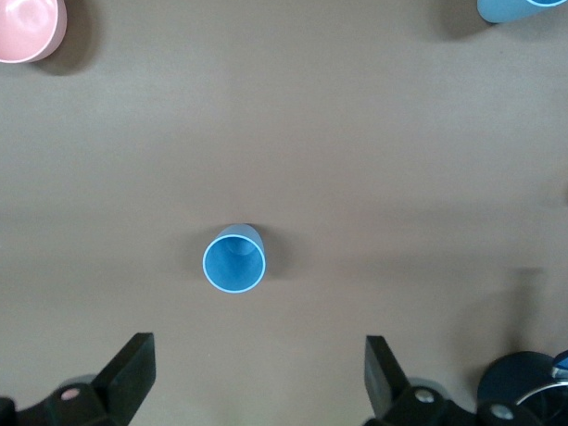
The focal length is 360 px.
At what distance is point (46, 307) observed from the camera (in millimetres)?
587

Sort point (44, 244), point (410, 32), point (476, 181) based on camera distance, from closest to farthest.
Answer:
point (410, 32), point (476, 181), point (44, 244)

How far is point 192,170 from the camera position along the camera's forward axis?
1.744 feet

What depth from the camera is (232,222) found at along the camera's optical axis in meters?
0.55

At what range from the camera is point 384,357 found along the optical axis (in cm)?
12.7

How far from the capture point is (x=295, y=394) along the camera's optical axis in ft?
2.02

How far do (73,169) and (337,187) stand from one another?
1.294 feet

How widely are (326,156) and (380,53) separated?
0.520 ft

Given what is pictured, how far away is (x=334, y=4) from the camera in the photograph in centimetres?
47.7

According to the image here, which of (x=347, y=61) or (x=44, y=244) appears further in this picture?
(x=44, y=244)

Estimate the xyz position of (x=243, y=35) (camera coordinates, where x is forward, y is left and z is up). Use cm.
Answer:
(48.8, 5.6, 24.2)

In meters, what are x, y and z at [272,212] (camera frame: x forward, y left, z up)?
(0.544, 0.017, 0.001)

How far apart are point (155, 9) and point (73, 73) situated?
14.7cm

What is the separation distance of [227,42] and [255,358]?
494 mm

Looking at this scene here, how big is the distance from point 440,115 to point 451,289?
0.27 m

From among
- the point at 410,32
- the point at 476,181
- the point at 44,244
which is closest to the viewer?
the point at 410,32

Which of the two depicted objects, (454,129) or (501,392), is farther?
(501,392)

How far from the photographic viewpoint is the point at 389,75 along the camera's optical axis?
1.627 feet

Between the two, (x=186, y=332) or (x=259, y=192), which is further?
(x=186, y=332)

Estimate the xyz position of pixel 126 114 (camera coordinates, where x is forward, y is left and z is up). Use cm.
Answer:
(51.4, 22.6, 14.2)

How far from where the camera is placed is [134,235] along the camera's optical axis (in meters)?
0.56

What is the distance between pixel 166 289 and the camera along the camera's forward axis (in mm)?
576

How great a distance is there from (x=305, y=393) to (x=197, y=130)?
0.47 m
